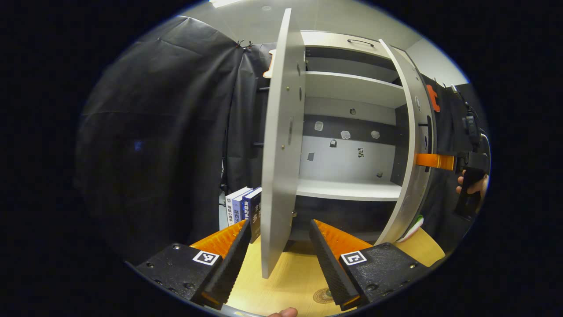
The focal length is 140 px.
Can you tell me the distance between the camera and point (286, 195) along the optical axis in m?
0.247

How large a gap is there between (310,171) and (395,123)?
0.556 meters

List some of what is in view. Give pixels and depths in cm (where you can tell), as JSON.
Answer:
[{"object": "cabinet", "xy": [352, 189], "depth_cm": 44.9}, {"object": "round patterned disc", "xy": [323, 295]}]

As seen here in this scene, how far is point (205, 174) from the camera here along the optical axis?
2.210ft

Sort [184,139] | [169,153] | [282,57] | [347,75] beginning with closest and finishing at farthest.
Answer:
[282,57], [347,75], [169,153], [184,139]

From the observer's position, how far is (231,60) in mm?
640

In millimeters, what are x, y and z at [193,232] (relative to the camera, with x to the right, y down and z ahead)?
(-525, 493, 625)

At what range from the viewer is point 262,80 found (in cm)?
72.5

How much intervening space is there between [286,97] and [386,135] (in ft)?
2.123

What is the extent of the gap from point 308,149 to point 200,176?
581 millimetres

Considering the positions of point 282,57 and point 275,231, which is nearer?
point 282,57

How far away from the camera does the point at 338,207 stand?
1.998 ft

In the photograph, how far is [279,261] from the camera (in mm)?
415

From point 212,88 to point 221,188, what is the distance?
0.658m

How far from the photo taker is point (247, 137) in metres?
0.772

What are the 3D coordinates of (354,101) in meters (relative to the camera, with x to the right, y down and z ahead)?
(0.372, -0.342, 0.580)

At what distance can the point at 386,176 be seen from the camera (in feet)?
1.907

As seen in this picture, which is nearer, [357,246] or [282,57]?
[357,246]
